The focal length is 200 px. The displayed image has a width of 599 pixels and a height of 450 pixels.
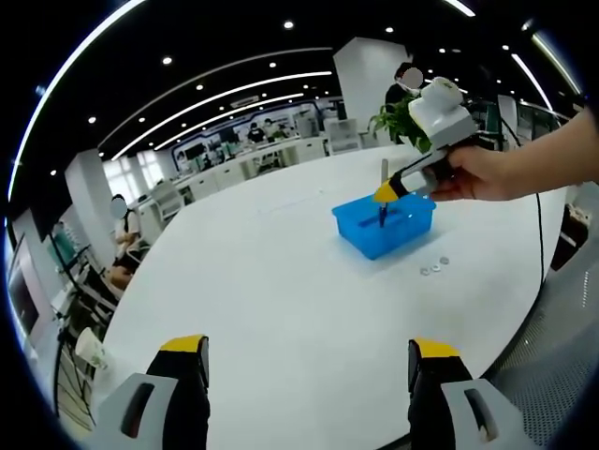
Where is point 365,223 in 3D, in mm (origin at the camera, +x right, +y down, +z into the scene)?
(110, -41, 388)

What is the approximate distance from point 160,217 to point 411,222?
10.290 ft

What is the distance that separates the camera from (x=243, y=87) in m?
3.271

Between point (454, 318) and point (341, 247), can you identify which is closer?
point (454, 318)

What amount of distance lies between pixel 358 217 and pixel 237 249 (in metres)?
0.273

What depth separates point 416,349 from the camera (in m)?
0.084

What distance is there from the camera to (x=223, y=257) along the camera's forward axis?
41.2 cm

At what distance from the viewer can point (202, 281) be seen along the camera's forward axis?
0.353 meters

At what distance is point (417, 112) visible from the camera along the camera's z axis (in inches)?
6.39

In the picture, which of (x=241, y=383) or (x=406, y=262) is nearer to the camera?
(x=241, y=383)

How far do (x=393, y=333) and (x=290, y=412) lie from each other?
143mm

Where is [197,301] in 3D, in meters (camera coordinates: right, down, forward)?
(-0.205, 0.105, 0.307)

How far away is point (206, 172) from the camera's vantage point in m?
2.285

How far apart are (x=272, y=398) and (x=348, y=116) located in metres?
4.069

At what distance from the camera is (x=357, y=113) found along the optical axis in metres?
2.977

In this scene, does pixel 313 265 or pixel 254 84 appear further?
pixel 254 84

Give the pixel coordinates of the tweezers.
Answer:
(384, 179)

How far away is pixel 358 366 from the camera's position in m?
0.175
